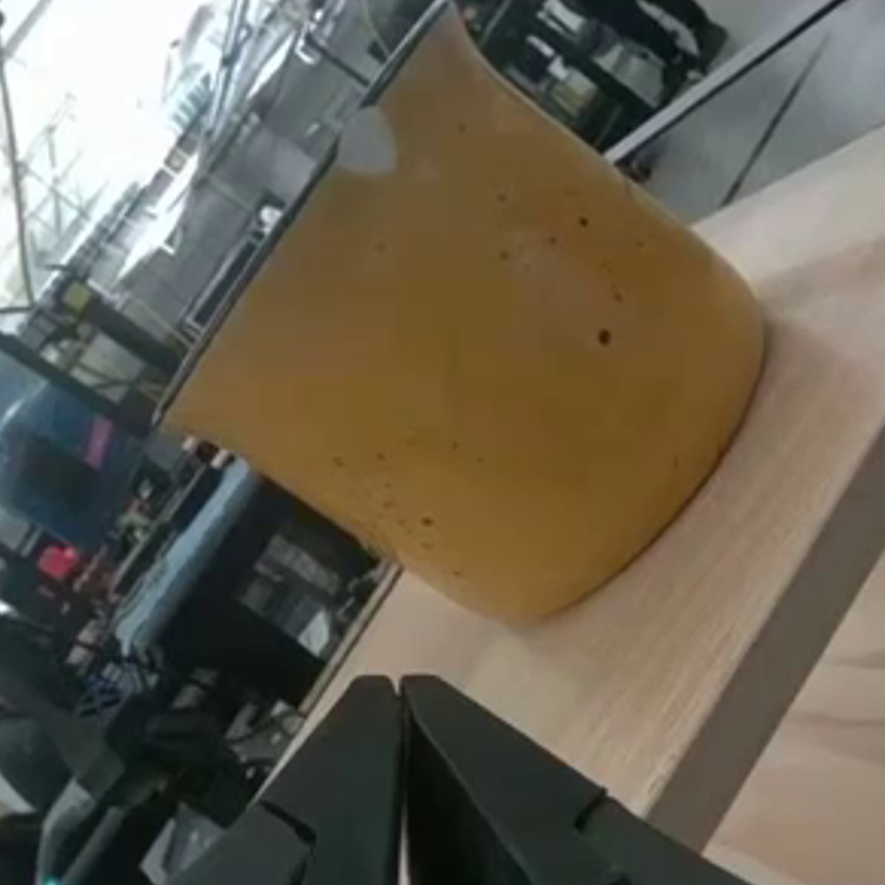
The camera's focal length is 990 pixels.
Find the true width of the yellow mug.
=> Around 3.6 inches, I'd say.
Is the shelf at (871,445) farther from the camera than the yellow mug, or is it the other way around?
=> The yellow mug, it's more distant.
